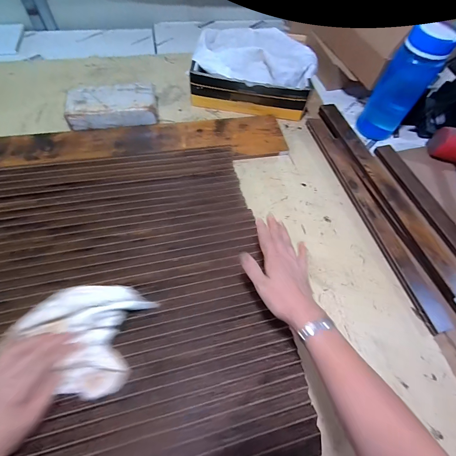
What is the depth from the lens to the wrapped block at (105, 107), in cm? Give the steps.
Opposite edges: (64, 111), (157, 103)
Actual size across the line of sight ≈ 23.1 cm
Size in pixels = √((157 − 64)² + (111 − 103)²) = 93 px
Focal length ≈ 270 px
Depth = focal length × actual size ÷ size in pixels = 270 × 23.1 ÷ 93 = 67.1 cm
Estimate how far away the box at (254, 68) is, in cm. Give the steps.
Opposite edges: (189, 72), (316, 72)
Actual size across the line of sight ≈ 34.4 cm
Size in pixels = 316 − 189 = 127 px
Depth = focal length × actual size ÷ size in pixels = 270 × 34.4 ÷ 127 = 73.1 cm
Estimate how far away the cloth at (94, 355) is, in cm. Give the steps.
Opposite edges: (2, 340), (157, 304)
Actual size across the line of sight ≈ 23.4 cm
Size in pixels = √((157 − 2)² + (340 − 304)²) = 159 px
Depth = focal length × actual size ÷ size in pixels = 270 × 23.4 ÷ 159 = 39.7 cm
